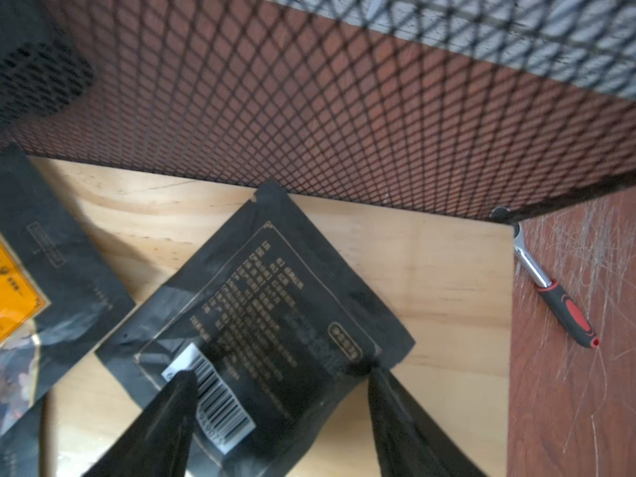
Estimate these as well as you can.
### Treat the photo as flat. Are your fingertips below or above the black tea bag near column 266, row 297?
below

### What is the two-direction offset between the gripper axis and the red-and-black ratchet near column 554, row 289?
10 inches to the right, 3 inches down

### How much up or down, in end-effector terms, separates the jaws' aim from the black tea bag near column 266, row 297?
1 inch up

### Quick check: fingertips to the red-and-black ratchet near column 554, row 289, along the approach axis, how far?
approximately 6 inches

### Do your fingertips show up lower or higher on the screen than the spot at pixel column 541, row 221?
lower

